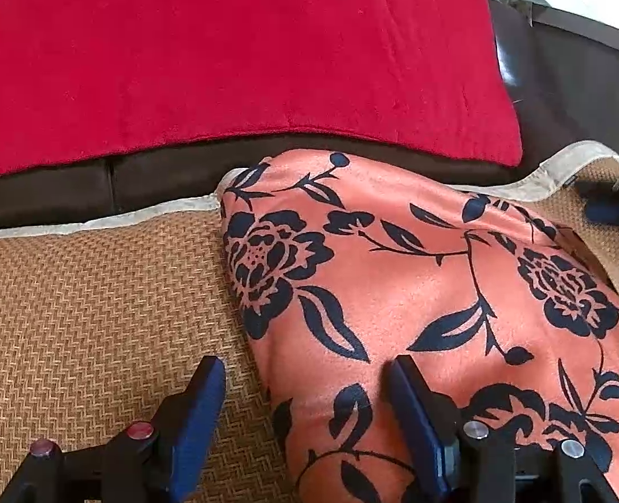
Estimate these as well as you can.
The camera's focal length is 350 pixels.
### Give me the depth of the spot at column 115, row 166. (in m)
0.351 m

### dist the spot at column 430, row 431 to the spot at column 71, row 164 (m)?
0.425 m

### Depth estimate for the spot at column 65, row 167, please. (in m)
0.328 m

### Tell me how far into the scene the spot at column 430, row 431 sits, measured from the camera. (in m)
0.080 m

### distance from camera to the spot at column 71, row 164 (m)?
0.331 m

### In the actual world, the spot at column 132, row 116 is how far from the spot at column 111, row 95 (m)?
0.040 m

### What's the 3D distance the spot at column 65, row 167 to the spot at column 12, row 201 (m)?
0.083 m

